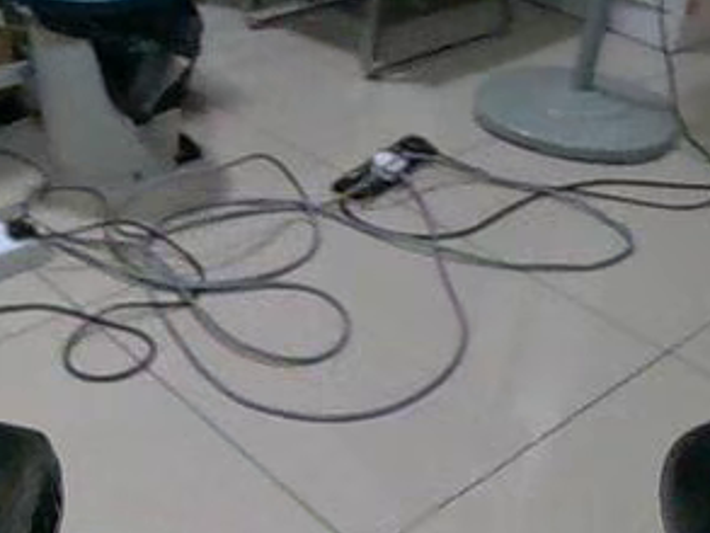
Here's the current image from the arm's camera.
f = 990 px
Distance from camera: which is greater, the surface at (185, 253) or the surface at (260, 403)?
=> the surface at (185, 253)
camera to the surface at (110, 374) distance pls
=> ~118.3 cm
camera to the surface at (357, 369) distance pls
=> ~122.3 cm
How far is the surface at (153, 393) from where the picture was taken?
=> ~115.8 cm
